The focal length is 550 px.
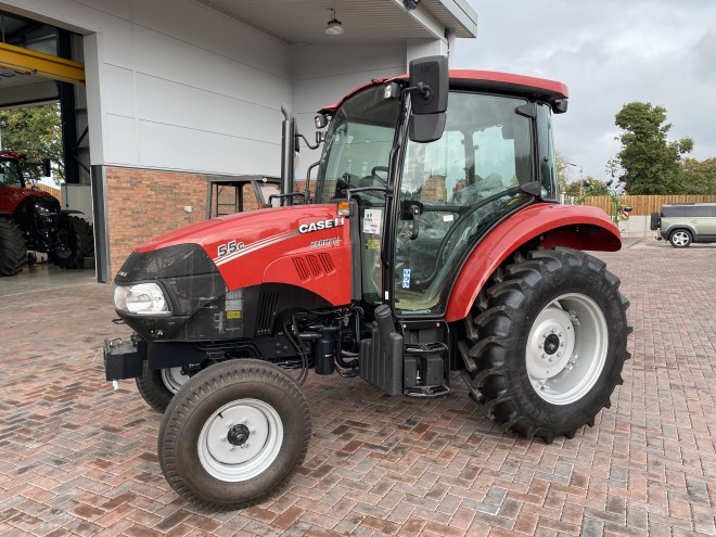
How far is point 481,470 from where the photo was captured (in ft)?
10.2

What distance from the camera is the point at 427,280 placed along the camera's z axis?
3453mm

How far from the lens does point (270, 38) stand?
44.8ft

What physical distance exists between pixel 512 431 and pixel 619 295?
3.99 ft

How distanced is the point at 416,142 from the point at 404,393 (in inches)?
57.3

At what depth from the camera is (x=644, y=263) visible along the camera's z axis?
14.8 metres

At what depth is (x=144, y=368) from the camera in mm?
3105

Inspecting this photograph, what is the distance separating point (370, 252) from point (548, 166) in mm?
1475

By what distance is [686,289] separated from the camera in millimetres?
9992

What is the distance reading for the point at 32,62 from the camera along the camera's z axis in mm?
9719

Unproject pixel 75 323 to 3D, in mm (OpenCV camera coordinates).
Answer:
(-3651, 715, 7055)

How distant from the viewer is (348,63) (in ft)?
46.0

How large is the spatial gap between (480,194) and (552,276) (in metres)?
0.68

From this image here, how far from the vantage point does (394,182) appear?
3.18 m

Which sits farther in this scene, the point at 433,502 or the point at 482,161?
the point at 482,161

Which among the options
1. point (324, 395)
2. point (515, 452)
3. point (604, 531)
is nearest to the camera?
point (604, 531)

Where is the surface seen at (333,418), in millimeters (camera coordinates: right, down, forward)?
(-172, 1053, 3840)

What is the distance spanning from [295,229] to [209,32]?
10.5 meters

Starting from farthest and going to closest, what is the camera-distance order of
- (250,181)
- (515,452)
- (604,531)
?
(250,181), (515,452), (604,531)

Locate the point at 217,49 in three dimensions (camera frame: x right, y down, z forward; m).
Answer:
(-3.12, -4.87, 12.14)

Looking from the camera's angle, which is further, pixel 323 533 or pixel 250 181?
pixel 250 181

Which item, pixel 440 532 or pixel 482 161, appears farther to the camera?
pixel 482 161

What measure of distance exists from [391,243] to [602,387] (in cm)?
173
